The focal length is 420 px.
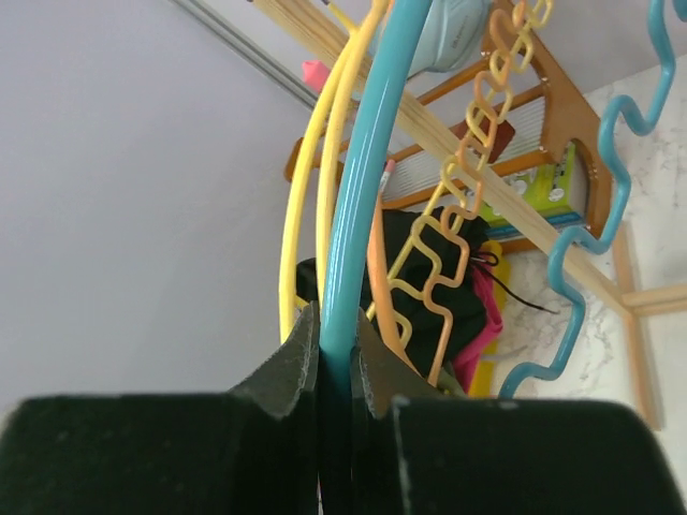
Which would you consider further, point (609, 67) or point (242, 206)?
point (242, 206)

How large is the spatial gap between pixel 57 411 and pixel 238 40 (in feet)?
3.270

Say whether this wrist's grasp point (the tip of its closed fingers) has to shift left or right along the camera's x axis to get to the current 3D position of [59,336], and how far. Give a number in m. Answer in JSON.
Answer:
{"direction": "left", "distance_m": 0.455}

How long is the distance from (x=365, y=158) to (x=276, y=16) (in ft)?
0.631

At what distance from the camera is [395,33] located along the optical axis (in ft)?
0.321

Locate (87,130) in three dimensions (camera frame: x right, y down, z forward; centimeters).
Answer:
(-44.4, -22.4, 72.6)

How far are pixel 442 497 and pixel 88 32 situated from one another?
0.948 metres

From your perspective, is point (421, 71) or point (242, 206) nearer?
point (421, 71)

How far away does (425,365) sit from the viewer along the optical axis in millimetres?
508

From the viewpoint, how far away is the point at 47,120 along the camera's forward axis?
69.4cm

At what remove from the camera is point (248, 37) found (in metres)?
0.895

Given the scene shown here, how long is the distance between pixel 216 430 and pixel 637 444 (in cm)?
3.2

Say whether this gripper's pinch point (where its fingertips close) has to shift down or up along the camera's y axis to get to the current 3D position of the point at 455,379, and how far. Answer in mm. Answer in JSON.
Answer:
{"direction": "down", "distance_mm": 130}

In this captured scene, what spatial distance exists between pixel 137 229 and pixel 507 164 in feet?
2.066

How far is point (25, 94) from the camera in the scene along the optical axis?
0.680m

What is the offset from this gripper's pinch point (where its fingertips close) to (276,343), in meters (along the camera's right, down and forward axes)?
(-0.136, 0.161, 0.742)

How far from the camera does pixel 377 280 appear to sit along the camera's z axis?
0.706 ft

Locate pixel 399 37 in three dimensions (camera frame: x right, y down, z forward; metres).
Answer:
(0.014, -0.052, 0.098)

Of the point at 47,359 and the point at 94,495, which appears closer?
the point at 94,495

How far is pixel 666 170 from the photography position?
567mm

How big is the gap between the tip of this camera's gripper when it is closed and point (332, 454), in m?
0.060

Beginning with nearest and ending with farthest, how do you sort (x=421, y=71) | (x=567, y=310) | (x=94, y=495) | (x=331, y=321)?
(x=94, y=495)
(x=331, y=321)
(x=421, y=71)
(x=567, y=310)

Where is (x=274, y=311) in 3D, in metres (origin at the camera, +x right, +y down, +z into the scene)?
(-0.144, 0.114, 0.897)

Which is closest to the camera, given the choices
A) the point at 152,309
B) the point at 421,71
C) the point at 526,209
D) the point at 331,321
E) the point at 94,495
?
the point at 94,495

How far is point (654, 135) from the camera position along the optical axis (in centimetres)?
60.4

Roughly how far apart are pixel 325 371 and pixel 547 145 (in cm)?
52.9

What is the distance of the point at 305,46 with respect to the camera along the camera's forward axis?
25.9 centimetres
